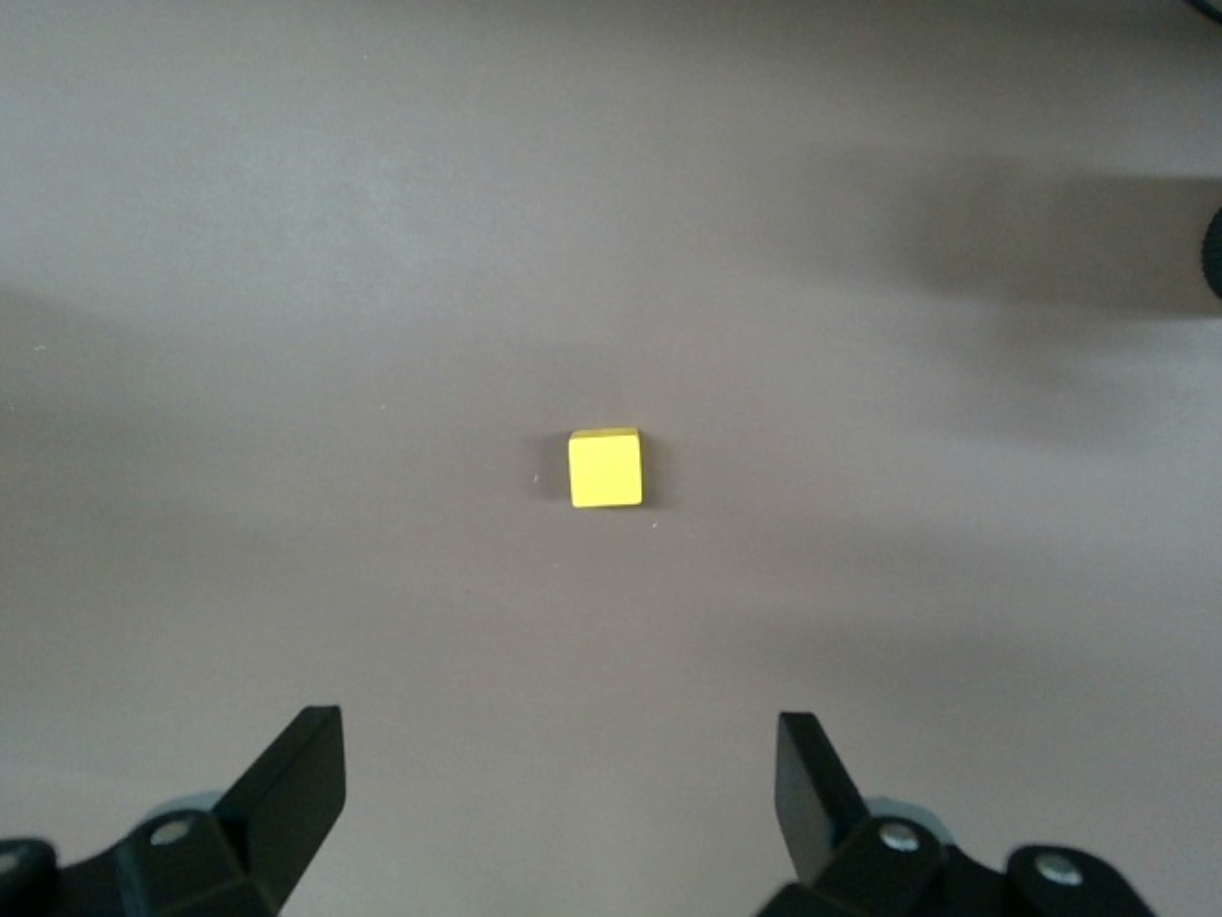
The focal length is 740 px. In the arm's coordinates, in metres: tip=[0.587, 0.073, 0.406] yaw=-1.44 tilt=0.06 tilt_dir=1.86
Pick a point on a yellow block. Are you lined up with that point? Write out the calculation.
Yellow block: at (604, 457)
Going straight down, the gripper lands at: (627, 483)
Error right in the image ~ -0.016 m
Error up in the image ~ 0.018 m
Image right, in the arm's axes = (cos(yaw), sin(yaw)) = (cos(-1.44), sin(-1.44)) = (0.130, -0.991)
Image up, in the arm's axes = (-sin(yaw), cos(yaw)) = (0.991, 0.130)
Move = error right * image right + error up * image up = -0.016 * (0.130, -0.991) + 0.018 * (0.991, 0.130) = (0.016, 0.018) m
New position = tip + move = (0.587, 0.073) + (0.016, 0.018) = (0.603, 0.091) m
Distance to move = sqrt(0.016**2 + 0.018**2) = 0.024 m
Lined up (within 0.02 m)? 0.024 >= 0.02, so no
